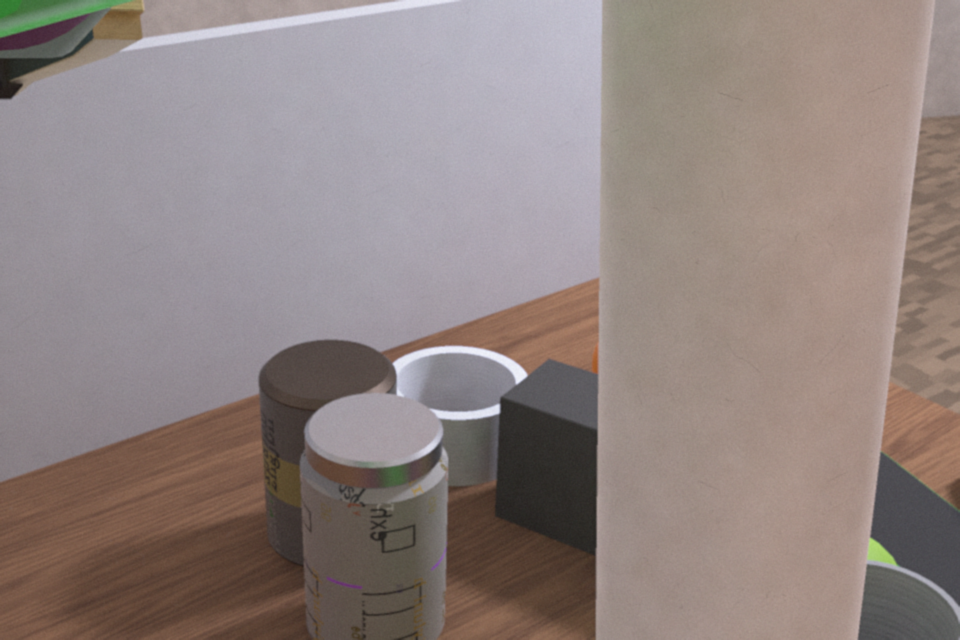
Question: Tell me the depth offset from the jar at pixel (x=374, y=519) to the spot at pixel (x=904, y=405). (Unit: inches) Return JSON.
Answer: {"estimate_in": 11.6}

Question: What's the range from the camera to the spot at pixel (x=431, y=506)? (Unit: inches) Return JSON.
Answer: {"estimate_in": 23.2}

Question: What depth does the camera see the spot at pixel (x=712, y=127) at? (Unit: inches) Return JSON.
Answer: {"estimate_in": 11.6}

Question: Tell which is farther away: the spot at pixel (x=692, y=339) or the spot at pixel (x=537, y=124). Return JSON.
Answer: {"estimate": "spot at pixel (x=537, y=124)"}

